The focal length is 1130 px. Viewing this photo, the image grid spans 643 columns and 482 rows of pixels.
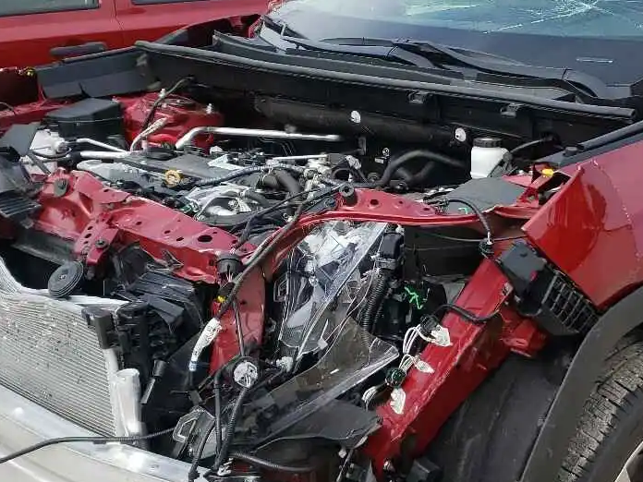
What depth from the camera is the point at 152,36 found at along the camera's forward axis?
20.0 feet

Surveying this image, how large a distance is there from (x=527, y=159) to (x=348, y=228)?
0.50 metres

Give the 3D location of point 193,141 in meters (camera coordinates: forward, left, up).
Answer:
(3.44, 0.37, 0.29)

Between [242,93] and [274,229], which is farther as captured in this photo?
[242,93]

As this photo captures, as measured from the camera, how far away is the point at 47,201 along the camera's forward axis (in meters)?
2.90

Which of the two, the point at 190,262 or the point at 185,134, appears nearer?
the point at 190,262

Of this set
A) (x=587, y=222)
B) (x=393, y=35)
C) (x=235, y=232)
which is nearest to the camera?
(x=587, y=222)

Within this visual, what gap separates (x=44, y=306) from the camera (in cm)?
247

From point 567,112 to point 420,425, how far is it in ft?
2.70

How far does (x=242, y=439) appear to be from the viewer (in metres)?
2.12

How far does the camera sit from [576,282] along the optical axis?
211 centimetres

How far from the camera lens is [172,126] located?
3544 mm

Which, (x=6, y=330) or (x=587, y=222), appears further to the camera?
(x=6, y=330)

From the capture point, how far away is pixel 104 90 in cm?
375

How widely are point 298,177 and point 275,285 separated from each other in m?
0.56

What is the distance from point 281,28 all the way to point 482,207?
177cm

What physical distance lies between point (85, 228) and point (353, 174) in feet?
2.27

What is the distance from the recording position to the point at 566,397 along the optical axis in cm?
214

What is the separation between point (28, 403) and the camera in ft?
8.36

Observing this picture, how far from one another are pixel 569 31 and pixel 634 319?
41.4 inches

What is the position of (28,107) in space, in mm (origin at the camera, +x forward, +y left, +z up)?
(3630, 888, 407)

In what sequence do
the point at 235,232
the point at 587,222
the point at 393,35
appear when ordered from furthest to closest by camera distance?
the point at 393,35 > the point at 235,232 > the point at 587,222

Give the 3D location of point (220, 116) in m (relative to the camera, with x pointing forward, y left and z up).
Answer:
(3.63, 0.31, 0.39)
